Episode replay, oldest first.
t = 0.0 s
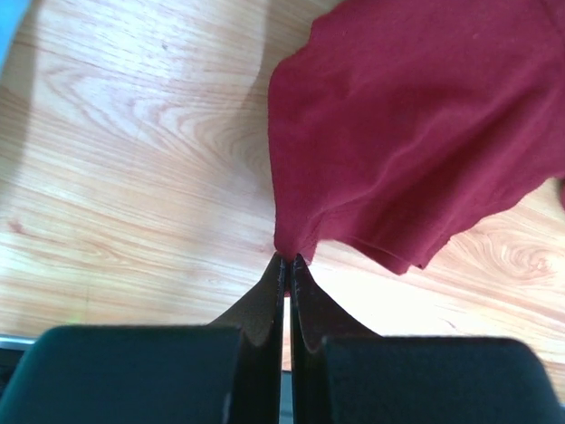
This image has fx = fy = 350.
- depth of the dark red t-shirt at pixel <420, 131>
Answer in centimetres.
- 16.1 centimetres
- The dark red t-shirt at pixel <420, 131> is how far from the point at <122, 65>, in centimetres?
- 13.0 centimetres
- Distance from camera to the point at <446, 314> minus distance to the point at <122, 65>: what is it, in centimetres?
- 13.1 centimetres
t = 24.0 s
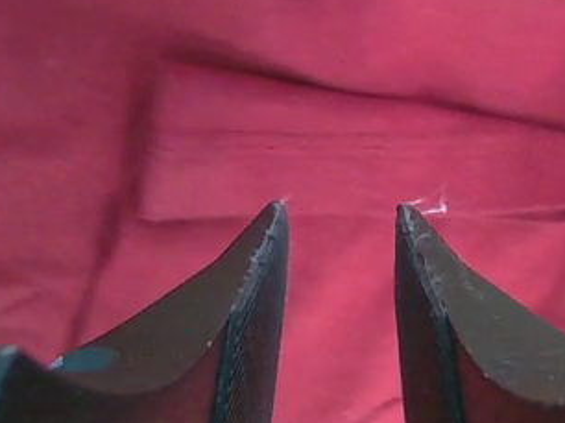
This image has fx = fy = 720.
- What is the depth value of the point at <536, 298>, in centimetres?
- 26.5 centimetres
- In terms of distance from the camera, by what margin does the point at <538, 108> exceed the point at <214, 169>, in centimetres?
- 3.8 centimetres
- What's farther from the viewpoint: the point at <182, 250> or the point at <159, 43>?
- The point at <182, 250>
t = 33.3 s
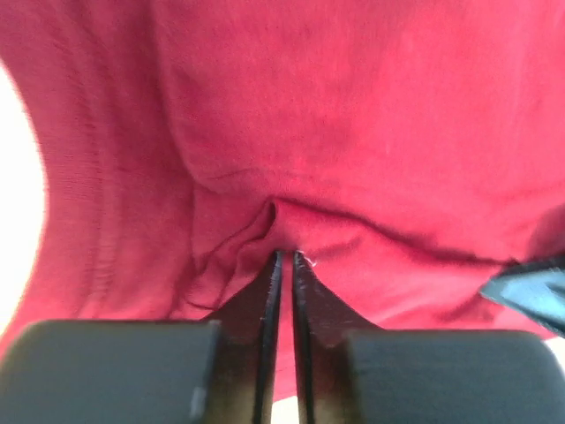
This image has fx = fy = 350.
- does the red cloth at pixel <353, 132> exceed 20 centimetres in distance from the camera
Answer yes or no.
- No
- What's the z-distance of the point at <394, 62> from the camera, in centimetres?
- 12.4 centimetres
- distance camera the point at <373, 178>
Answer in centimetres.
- 14.4 centimetres
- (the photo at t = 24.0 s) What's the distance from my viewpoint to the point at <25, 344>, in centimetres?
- 20.3 centimetres
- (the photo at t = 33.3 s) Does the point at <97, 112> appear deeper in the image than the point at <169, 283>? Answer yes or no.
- No
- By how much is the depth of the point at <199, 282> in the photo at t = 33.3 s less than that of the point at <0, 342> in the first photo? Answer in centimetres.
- 7.0 centimetres
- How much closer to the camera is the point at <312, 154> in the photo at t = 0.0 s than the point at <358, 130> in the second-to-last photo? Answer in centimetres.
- 3.7 centimetres
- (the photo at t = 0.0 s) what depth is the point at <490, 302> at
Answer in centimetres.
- 27.0 centimetres
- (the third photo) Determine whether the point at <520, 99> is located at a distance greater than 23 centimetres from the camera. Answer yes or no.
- No
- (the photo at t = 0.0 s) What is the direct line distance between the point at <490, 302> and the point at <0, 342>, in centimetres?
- 34.1 centimetres
